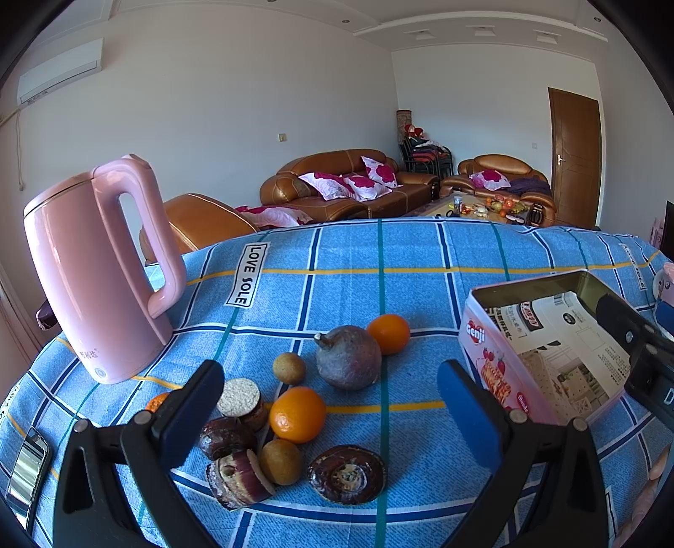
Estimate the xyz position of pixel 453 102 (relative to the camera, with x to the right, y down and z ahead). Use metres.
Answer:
(1.912, -2.881, 2.879)

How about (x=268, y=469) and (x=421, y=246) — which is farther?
(x=421, y=246)

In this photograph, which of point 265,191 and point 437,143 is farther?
point 437,143

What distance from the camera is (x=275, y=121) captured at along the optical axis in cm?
214.2

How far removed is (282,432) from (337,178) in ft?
7.525

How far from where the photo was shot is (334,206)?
1.871 metres

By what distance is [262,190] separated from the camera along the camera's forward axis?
2.260 metres

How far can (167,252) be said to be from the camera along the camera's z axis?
0.677ft

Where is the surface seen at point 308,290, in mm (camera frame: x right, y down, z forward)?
(-22, 3, 273)

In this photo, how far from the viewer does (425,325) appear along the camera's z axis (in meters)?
0.230

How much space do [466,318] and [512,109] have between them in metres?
4.239

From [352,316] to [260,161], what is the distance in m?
2.400

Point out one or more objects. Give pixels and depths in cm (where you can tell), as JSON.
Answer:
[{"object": "blue plaid tablecloth", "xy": [345, 261], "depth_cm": 29.0}, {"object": "smaller orange", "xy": [389, 334], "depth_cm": 19.9}, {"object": "pink electric kettle", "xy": [94, 269]}, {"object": "open pink tin box", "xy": [497, 362], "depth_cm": 14.7}, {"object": "stem", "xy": [349, 356], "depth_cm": 16.5}]

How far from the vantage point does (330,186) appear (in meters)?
2.039

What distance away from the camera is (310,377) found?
0.198 metres

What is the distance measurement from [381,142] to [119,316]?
400.6 cm

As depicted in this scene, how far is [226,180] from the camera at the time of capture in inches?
78.80

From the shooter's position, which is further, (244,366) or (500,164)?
(500,164)
